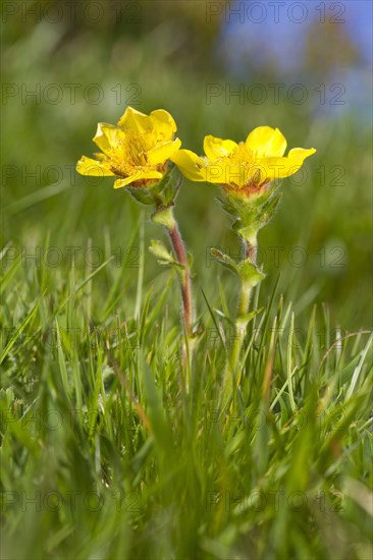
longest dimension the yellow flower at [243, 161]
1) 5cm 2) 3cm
2
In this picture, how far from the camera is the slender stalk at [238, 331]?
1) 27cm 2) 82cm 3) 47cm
1
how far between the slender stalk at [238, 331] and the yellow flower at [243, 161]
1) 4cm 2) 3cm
1
